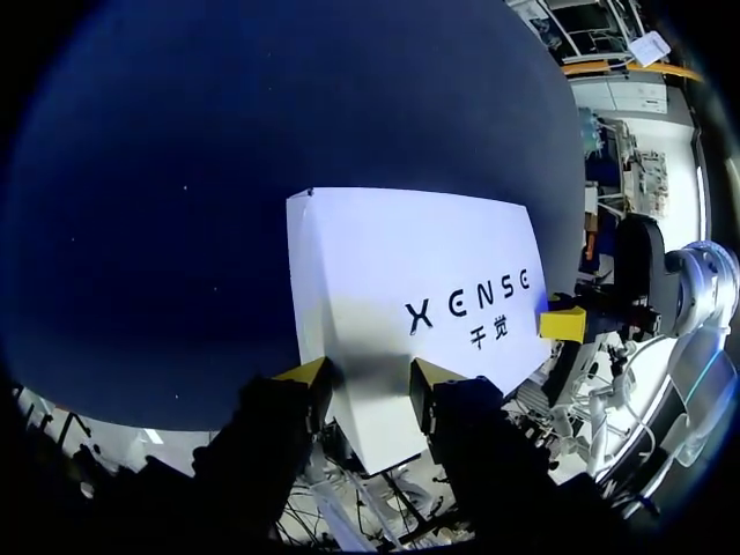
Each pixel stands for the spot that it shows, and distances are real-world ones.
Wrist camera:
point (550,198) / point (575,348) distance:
1022mm
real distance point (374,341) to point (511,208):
153mm
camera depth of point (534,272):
168mm
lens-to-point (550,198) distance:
301mm
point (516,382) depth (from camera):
148mm
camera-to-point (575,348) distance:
843mm
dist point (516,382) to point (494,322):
66mm
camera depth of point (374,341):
96mm
